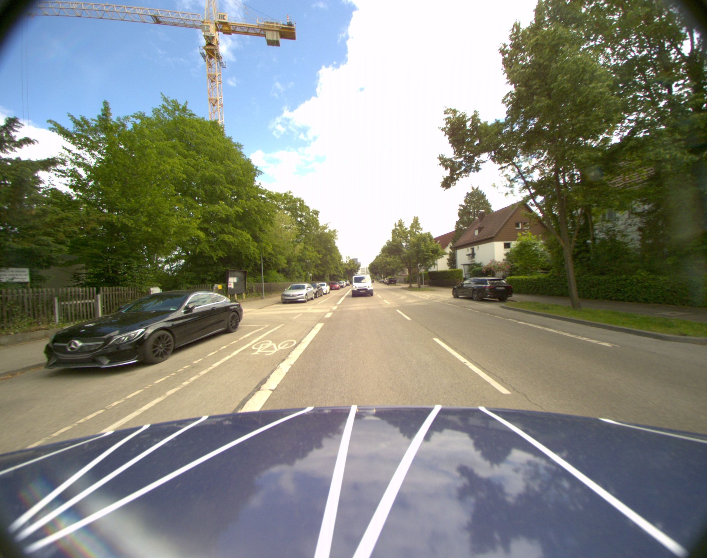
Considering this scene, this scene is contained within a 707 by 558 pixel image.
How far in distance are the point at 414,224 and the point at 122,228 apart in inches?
1314

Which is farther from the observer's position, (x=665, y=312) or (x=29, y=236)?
(x=665, y=312)

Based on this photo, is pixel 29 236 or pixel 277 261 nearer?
pixel 29 236

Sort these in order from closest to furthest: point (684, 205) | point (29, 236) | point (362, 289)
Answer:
point (29, 236)
point (684, 205)
point (362, 289)

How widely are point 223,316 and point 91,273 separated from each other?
7.42 metres

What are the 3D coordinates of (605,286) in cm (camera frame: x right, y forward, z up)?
(1182, 1173, -23)

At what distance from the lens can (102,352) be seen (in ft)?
14.2

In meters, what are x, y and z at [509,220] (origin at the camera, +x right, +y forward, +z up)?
(19.85, 31.84, 7.81)

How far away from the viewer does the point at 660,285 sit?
960 centimetres

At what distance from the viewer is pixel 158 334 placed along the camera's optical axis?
495 cm

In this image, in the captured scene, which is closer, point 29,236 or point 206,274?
point 29,236

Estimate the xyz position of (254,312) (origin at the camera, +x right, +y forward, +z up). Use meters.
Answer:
(-5.87, 14.46, -1.78)

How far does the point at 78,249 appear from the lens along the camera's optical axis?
9.05 metres

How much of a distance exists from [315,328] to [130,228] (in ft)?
23.5

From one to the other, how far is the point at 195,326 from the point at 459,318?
854 cm

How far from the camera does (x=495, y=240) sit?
31.8 m

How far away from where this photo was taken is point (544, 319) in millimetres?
8916

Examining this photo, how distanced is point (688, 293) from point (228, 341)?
15685mm

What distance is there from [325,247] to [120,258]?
45.0 meters

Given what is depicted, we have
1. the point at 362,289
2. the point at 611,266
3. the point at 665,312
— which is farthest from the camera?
the point at 362,289

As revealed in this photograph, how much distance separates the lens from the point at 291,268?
32.1 m

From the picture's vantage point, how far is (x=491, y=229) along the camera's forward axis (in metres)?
33.9

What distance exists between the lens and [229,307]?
25.7 feet
